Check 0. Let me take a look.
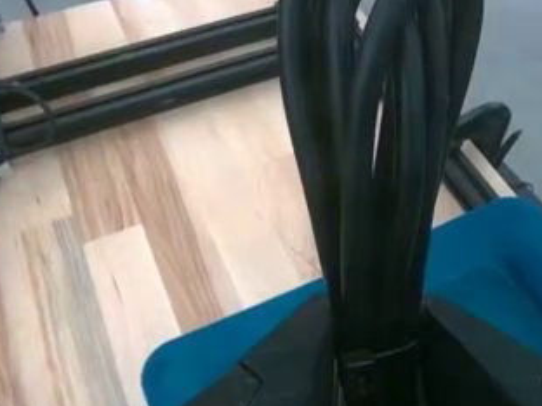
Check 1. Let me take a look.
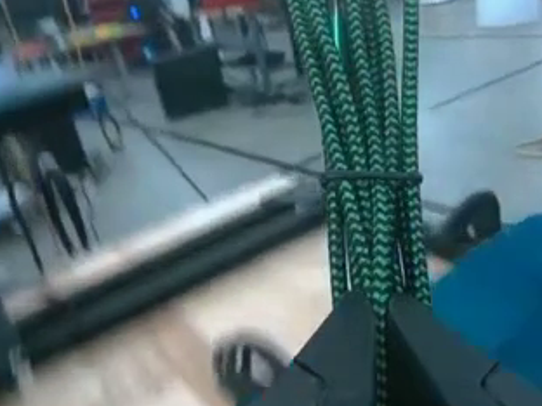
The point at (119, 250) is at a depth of 63.2 centimetres.
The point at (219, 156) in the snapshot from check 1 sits 373.8 centimetres from the camera.
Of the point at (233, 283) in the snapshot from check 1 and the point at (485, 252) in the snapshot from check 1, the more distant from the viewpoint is the point at (233, 283) in the snapshot from check 1.
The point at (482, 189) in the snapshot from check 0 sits 42.7 centimetres from the camera.
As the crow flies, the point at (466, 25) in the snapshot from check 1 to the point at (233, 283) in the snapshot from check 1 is 509.8 centimetres.
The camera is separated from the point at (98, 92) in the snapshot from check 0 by 51.1 centimetres.
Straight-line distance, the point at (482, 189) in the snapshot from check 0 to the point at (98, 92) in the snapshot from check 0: 33.7 centimetres.
